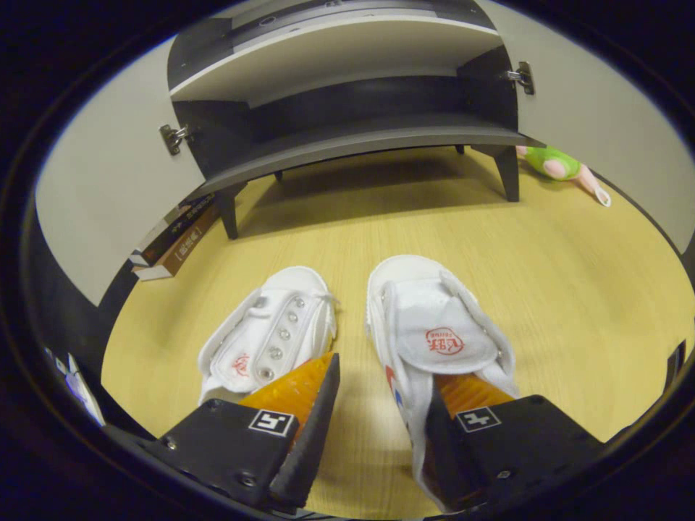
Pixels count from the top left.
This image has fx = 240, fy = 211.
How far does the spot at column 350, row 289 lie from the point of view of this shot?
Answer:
21.9 cm.
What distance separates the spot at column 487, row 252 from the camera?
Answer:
I'd say 21.0 cm.
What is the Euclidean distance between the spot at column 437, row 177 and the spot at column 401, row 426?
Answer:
Around 39.1 cm.
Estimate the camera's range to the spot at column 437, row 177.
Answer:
I'd estimate 35.1 cm.
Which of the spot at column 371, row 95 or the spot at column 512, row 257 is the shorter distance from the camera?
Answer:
Pretty sure it's the spot at column 512, row 257.
